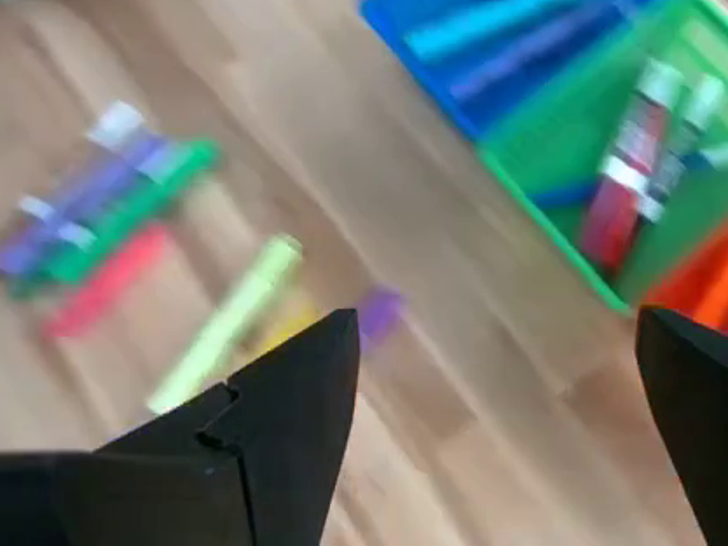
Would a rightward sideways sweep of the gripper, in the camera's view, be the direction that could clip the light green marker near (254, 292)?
no
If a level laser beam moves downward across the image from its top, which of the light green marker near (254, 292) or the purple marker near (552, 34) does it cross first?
the purple marker
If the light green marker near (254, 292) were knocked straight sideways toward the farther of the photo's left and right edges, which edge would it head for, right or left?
right
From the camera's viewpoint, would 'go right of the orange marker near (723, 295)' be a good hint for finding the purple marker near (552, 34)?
no
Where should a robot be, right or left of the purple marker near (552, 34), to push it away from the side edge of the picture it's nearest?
right
